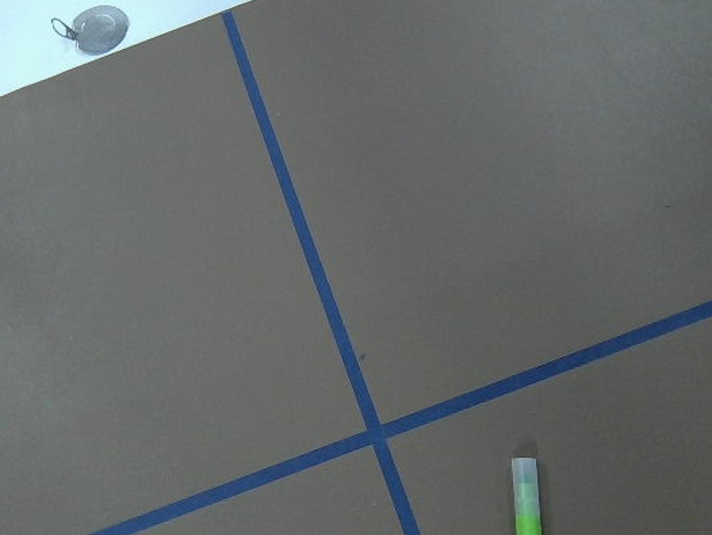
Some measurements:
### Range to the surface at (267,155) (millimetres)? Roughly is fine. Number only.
522

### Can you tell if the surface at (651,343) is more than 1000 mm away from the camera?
no

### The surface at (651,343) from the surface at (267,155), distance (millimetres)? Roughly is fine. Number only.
325

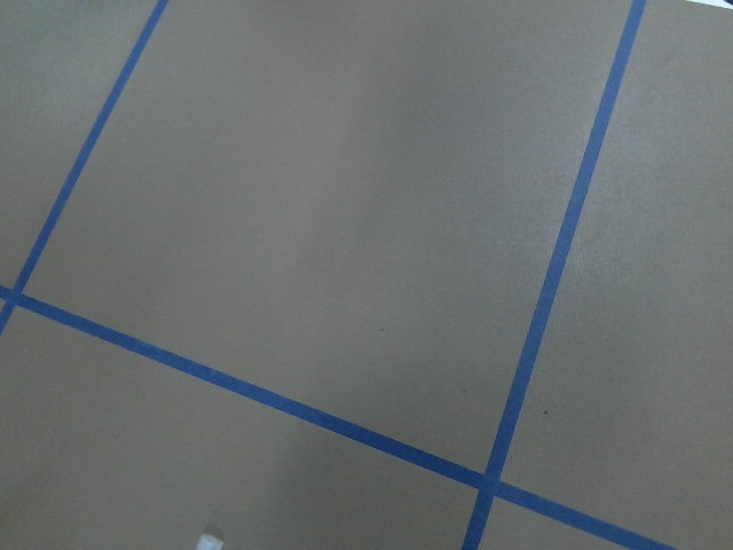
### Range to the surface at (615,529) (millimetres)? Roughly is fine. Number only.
330

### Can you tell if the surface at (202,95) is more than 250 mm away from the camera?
yes

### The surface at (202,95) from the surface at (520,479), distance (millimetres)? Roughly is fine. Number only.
391

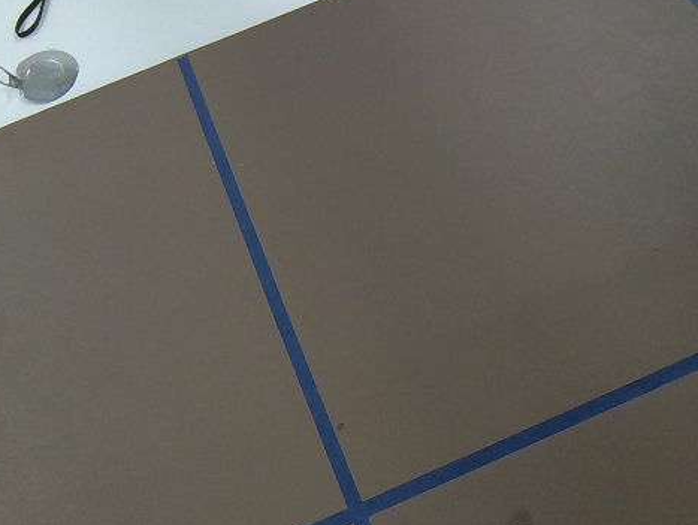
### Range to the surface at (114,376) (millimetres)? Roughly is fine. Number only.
492

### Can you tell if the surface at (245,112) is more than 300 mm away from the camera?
yes

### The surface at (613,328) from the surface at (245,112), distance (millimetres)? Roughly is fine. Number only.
327

